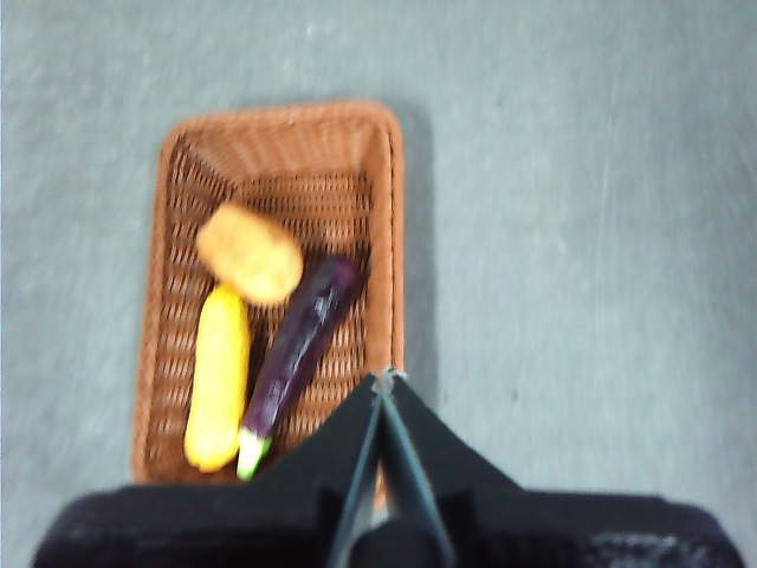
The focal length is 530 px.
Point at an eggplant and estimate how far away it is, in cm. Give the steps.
Position in the image: (327, 290)
Edges: (239, 453), (345, 256)
Apparent size = sqrt((345 - 239)**2 + (453 - 256)**2) = 224 px
Real size ~ 16.0 cm
Depth = focal length * real size / apparent size = 530 * 16.0 / 224 = 37.9 cm
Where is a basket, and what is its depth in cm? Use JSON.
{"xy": [319, 168], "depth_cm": 45.6}
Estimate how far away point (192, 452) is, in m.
0.38
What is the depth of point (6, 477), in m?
0.45
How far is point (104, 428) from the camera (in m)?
0.45
